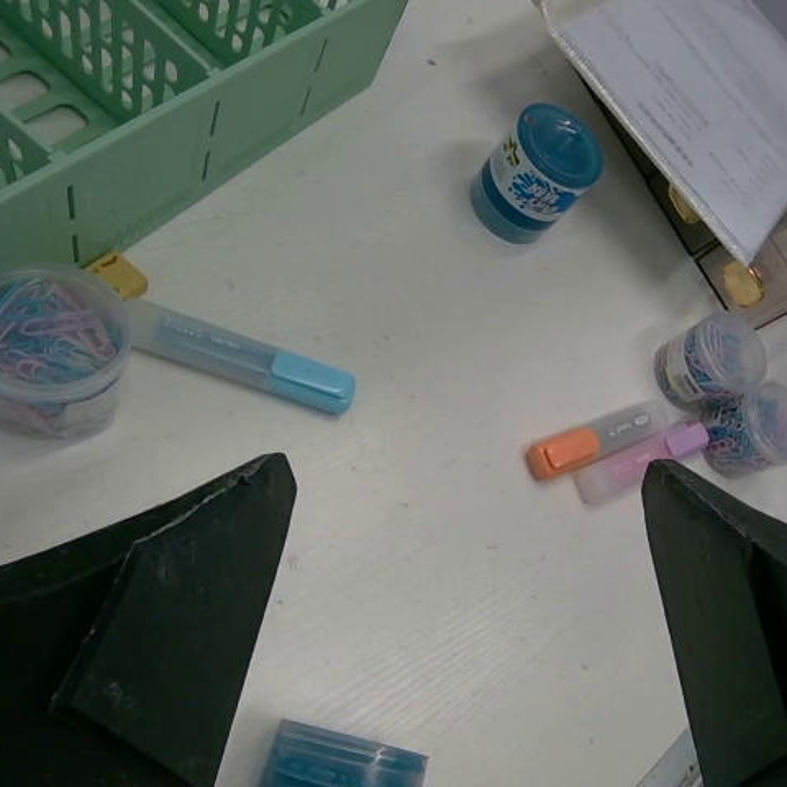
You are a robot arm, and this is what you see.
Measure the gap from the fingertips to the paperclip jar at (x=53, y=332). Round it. Approximately 8 in.
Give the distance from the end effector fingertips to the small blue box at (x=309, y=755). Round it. Approximately 6 in.
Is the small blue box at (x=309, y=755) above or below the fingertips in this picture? Below.
